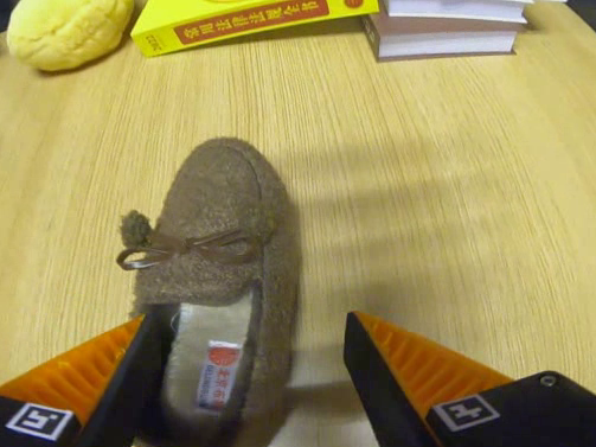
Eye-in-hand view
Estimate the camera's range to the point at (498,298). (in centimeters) 23.1
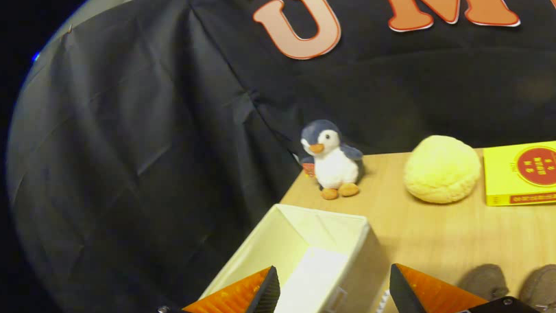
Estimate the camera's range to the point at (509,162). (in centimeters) 28.7
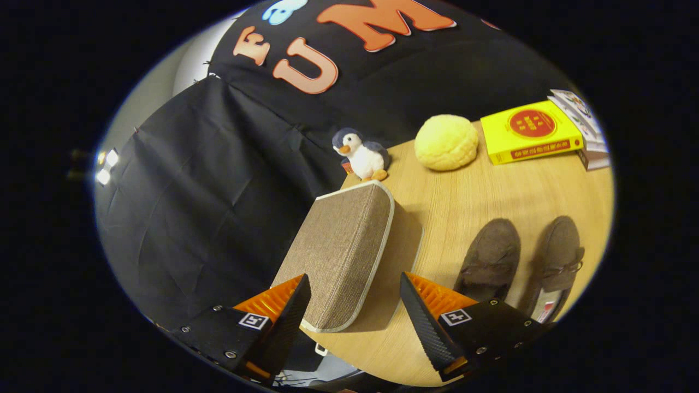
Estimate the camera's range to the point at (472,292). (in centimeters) 16.7
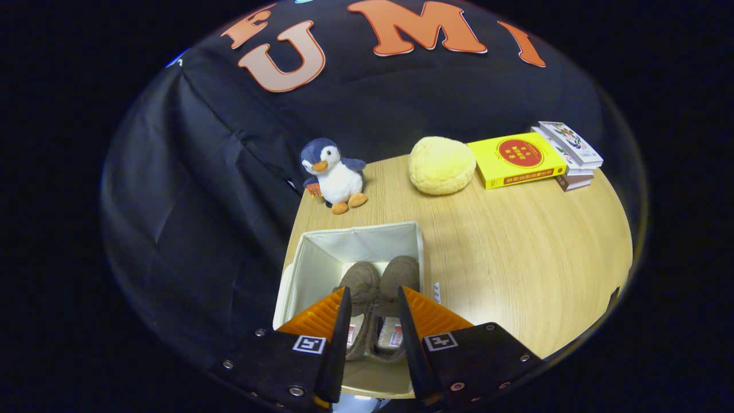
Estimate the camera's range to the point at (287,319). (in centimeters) 20.5
